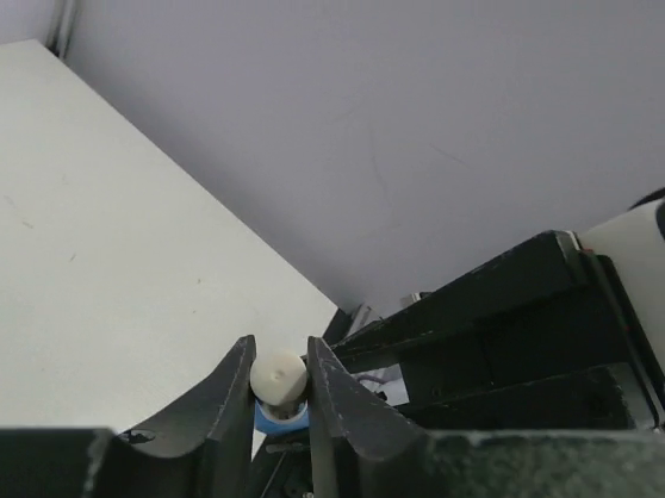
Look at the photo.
tool tip to the white cap at pixel (279, 374), distance please
(in inches) About 1.1 in straight-line.
